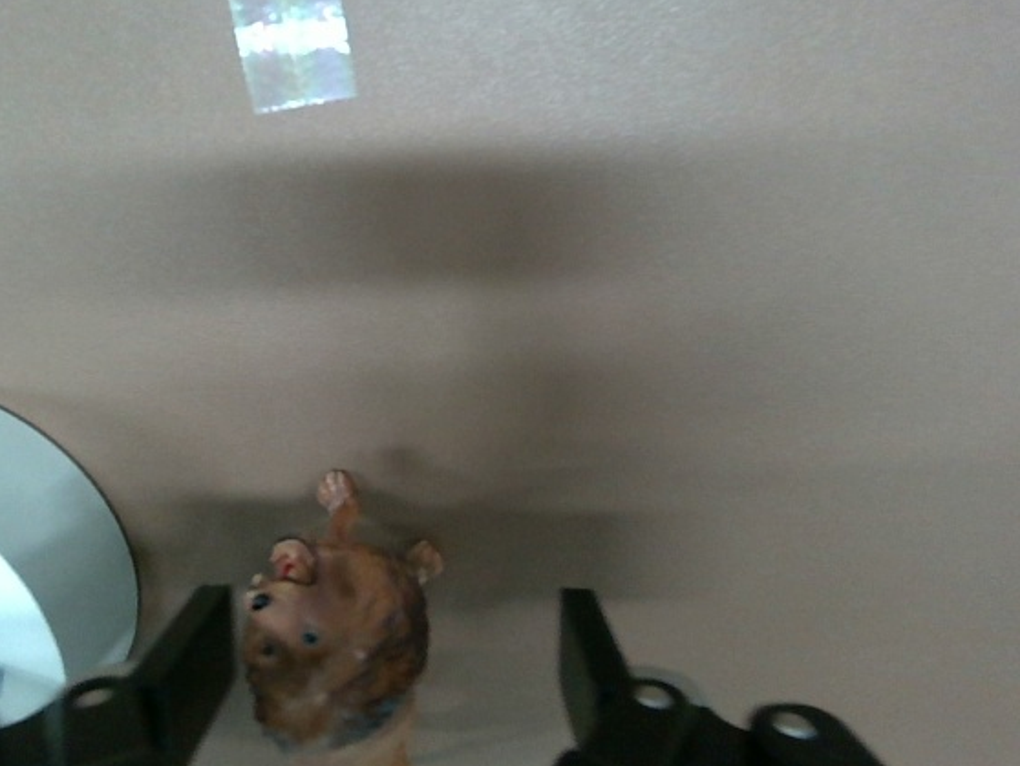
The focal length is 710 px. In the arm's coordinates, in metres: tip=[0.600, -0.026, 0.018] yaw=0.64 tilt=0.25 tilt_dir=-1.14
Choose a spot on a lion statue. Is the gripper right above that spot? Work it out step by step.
Lion statue: pixel (331, 635)
Where the gripper would land: (396, 615)
Offset right in the picture ≈ -0.008 m
Offset up in the picture ≈ 0.023 m, ignoring height (the point only appears below the landing spot because of the viewpoint)
Picture right, in the arm's axes = (cos(yaw), sin(yaw)) = (cos(0.64), sin(0.64)) = (0.802, 0.597)
Picture up, in the arm's axes = (-sin(yaw), cos(yaw)) = (-0.597, 0.802)
Move = offset right × picture right + offset up × picture up = -0.008 × (0.802, 0.597) + 0.023 × (-0.597, 0.802) = (-0.020, 0.014) m
Goal = tip + move = (0.600, -0.026) + (-0.020, 0.014) = (0.580, -0.012) m
Distance to move = √((-0.020)² + 0.014²) = 0.024 m
Lined up (within 0.02 m)? 0.024 ≥ 0.02, so no
